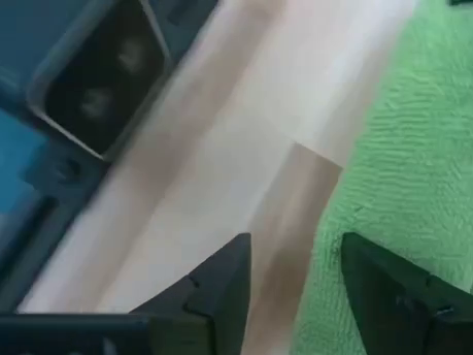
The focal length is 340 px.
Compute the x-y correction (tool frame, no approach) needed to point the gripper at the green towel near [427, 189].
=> 43 mm right; 17 mm up.
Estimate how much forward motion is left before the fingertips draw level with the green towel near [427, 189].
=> About 7 mm.
